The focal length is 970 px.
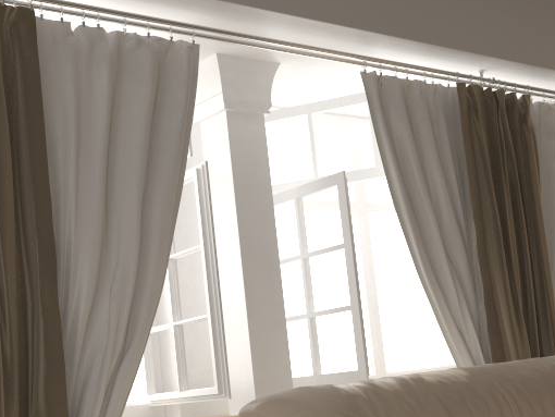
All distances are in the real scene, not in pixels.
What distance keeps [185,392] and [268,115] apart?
1523 mm

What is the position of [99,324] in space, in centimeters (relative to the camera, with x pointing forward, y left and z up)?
(326, 59, -39)

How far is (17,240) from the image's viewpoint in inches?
122

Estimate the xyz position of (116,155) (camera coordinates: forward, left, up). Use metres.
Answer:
(3.42, 0.55, 0.18)

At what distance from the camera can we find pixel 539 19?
478 centimetres

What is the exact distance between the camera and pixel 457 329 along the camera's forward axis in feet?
13.9

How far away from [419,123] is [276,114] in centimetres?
74

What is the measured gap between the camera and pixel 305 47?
12.8 feet

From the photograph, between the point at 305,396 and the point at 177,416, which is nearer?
the point at 305,396

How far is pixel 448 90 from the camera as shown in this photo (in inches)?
178

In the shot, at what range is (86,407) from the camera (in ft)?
10.2

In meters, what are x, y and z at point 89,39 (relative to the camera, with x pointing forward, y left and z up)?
(3.41, 0.63, 0.57)

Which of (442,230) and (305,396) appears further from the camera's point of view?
(442,230)

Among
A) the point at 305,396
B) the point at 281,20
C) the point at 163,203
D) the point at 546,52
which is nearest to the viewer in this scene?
the point at 305,396

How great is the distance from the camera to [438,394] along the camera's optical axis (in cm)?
309

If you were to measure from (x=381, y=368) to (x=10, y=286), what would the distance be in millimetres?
2524

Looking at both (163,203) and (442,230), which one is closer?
(163,203)

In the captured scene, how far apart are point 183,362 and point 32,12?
58.3 inches

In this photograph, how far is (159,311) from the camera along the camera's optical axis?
4.29 metres

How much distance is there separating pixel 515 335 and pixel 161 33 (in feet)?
6.53

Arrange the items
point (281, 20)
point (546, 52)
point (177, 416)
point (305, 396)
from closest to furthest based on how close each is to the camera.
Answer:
point (305, 396) → point (281, 20) → point (177, 416) → point (546, 52)

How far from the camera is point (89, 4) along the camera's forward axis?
11.5 ft

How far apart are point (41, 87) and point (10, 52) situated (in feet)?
0.53
